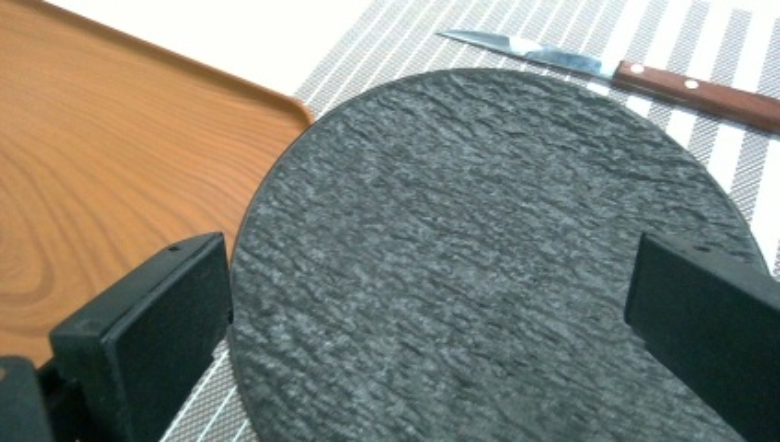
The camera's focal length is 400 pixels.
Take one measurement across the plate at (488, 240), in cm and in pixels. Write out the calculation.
Physical size ≈ 20.4 cm
Edge pixels: (234, 255), (760, 255)
Size in the image = 760 − 234 = 526 px
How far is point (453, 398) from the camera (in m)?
0.14
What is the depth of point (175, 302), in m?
0.07
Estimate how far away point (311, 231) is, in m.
0.17
